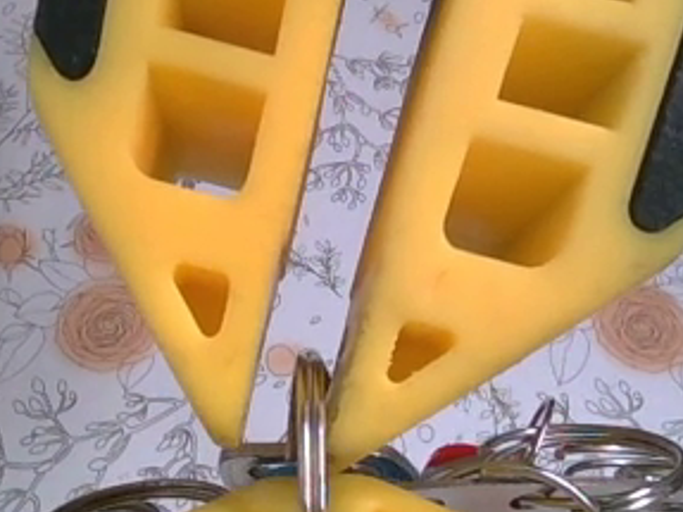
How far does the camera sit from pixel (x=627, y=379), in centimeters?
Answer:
35.0 centimeters
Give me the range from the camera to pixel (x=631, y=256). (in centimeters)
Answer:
8.3 centimeters
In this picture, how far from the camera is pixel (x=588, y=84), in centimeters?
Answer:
8.7 centimeters
